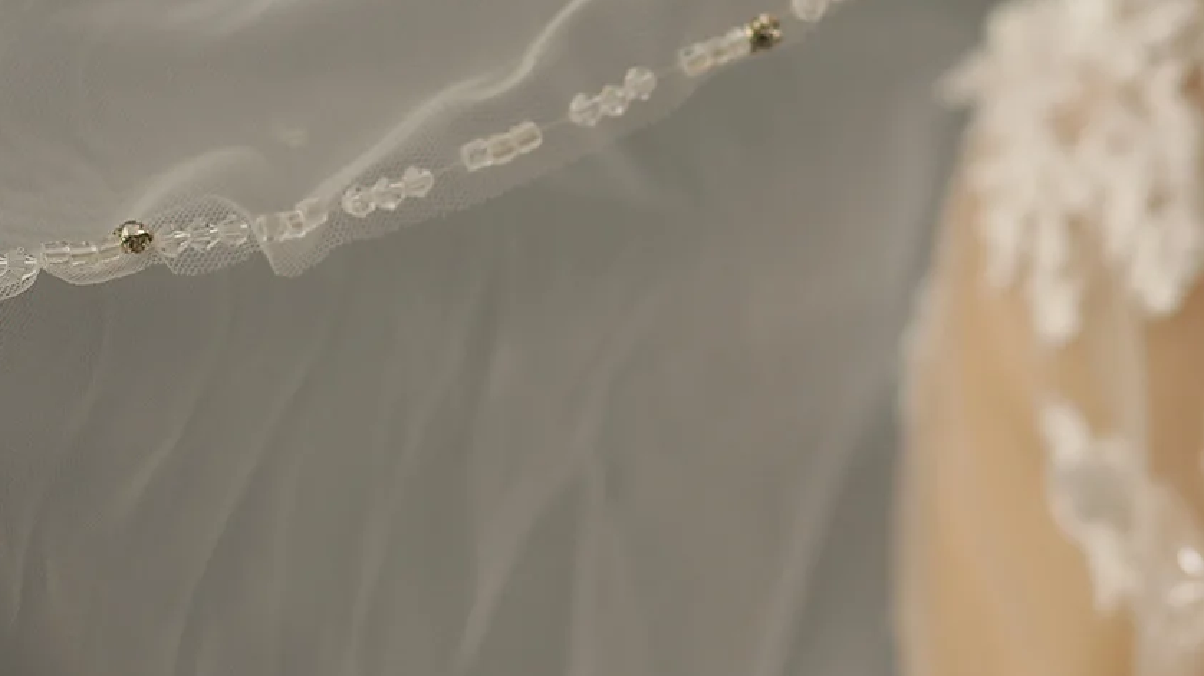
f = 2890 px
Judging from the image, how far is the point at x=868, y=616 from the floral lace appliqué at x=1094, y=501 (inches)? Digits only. 5.2
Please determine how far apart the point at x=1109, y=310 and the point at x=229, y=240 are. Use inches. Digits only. 12.0
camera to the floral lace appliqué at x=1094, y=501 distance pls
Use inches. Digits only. 32.3
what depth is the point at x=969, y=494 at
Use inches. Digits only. 34.3
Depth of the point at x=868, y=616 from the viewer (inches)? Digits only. 36.6
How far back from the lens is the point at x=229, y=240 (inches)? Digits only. 24.8
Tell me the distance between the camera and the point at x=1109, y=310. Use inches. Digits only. 32.7
